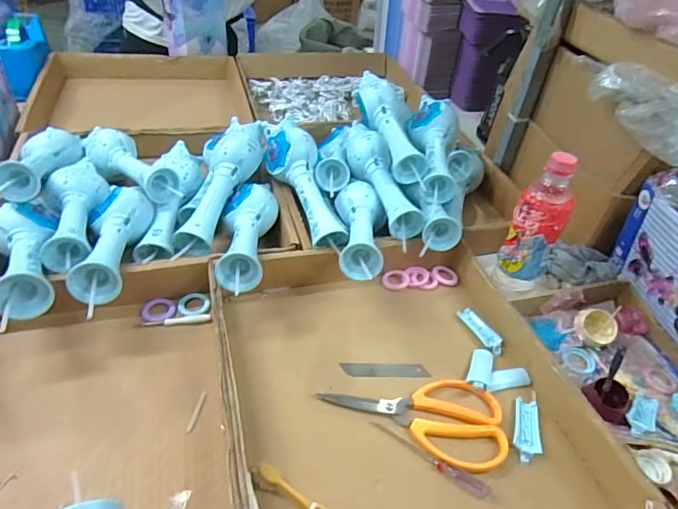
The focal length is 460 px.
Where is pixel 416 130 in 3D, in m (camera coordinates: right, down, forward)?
(0.124, -0.199, 0.731)

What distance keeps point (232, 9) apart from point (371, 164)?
74.5cm

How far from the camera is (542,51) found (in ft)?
2.165

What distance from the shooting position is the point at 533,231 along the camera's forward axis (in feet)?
1.799

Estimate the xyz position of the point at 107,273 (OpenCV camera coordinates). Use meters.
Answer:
(-0.246, 0.020, 0.483)

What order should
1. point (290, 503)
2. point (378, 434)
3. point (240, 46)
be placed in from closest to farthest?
point (290, 503)
point (378, 434)
point (240, 46)

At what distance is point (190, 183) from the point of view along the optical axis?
68.0 cm

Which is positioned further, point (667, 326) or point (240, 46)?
point (240, 46)

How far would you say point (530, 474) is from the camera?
1.437 feet

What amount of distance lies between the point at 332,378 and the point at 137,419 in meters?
0.198

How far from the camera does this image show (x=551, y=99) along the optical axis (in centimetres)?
68.8

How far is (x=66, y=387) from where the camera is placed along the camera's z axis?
459 mm

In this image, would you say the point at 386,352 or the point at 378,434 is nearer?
the point at 378,434

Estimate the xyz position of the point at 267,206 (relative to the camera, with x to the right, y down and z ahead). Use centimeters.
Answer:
(-9.7, -6.5, 62.4)

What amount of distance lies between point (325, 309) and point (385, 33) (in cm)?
93.1

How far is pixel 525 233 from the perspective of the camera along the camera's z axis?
557mm

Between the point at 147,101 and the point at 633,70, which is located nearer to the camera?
the point at 633,70

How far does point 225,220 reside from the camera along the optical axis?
2.046ft

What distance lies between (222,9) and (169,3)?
0.122 meters

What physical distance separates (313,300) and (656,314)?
427 mm

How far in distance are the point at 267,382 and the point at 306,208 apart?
0.244m

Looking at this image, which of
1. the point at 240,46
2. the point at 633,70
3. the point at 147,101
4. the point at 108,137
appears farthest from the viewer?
the point at 240,46

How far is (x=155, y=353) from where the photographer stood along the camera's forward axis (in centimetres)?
50.8
